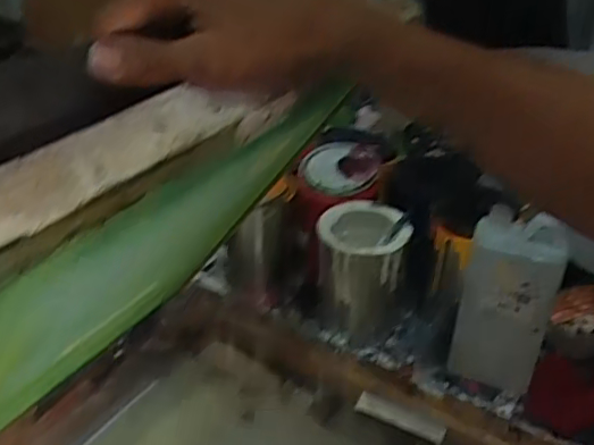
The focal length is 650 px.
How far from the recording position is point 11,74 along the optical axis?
144.6 cm

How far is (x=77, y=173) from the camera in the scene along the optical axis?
0.863 ft

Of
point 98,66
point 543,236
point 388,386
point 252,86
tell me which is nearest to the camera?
point 98,66

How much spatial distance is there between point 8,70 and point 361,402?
113.9cm

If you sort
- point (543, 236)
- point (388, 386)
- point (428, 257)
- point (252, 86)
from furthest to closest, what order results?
1. point (428, 257)
2. point (388, 386)
3. point (543, 236)
4. point (252, 86)

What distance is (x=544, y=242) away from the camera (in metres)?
0.659

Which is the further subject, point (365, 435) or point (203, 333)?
point (203, 333)

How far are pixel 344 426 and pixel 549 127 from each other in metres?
0.424

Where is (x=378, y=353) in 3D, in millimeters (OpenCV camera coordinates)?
(99, 158, 781)

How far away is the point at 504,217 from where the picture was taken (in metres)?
0.685

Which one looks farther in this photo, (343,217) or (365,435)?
(343,217)

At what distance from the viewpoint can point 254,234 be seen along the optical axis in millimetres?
816

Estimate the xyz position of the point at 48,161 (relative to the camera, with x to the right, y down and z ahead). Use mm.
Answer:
(-98, -24, 258)

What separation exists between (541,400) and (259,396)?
0.311 metres

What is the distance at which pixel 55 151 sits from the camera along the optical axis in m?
0.263

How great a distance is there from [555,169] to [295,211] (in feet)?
1.070

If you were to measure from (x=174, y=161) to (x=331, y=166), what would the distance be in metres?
0.588

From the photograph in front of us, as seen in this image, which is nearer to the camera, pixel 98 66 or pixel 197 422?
pixel 98 66

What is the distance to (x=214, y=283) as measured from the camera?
34.28 inches

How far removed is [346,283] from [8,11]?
43.98 inches

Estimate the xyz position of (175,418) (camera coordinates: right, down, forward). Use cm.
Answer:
(-12.6, 20.4, 67.7)

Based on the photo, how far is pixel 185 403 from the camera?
0.692 meters

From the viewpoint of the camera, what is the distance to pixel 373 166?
34.28 inches
